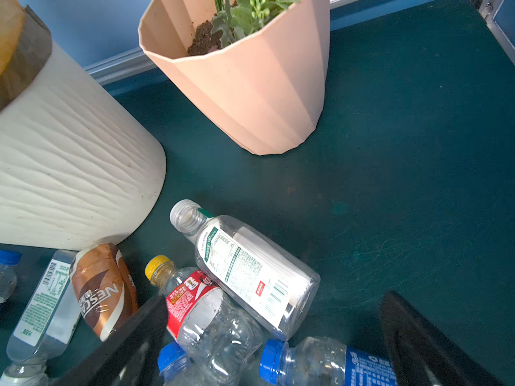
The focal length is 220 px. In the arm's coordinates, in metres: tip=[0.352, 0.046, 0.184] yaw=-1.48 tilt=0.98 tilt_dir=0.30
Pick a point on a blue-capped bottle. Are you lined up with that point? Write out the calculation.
Blue-capped bottle: pixel (323, 365)
Where the gripper would land if lowered straight down: (305, 304)
Gap right in the image ≈ 0.011 m
Gap up in the image ≈ -0.041 m
Image right, in the arm's axes = (cos(yaw), sin(yaw)) = (cos(-1.48), sin(-1.48)) = (0.091, -0.996)
Image up, in the arm's axes = (-sin(yaw), cos(yaw)) = (0.996, 0.091)
Move = gap right · image right + gap up · image up = 0.011 · (0.091, -0.996) + (-0.041) · (0.996, 0.091) = (-0.040, -0.015) m
New position = tip + move = (0.352, 0.046) + (-0.040, -0.015) = (0.312, 0.031) m
Length of the move = √((-0.040)² + (-0.015)²) = 0.043 m
Lined up (within 0.02 m)? 0.043 ≥ 0.02, so no
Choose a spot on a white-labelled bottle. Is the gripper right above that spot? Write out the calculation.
White-labelled bottle: pixel (264, 278)
Where the gripper would land if lowered straight down: (305, 304)
Gap right in the image ≈ -0.034 m
Gap up in the image ≈ 0.021 m
Image right, in the arm's axes = (cos(yaw), sin(yaw)) = (cos(-1.48), sin(-1.48)) = (0.091, -0.996)
Image up, in the arm's axes = (-sin(yaw), cos(yaw)) = (0.996, 0.091)
Move = gap right · image right + gap up · image up = -0.034 · (0.091, -0.996) + 0.021 · (0.996, 0.091) = (0.018, 0.036) m
New position = tip + move = (0.352, 0.046) + (0.018, 0.036) = (0.370, 0.082) m
Length of the move = √(0.018² + 0.036²) = 0.040 m
Lined up (within 0.02 m)? 0.040 ≥ 0.02, so no
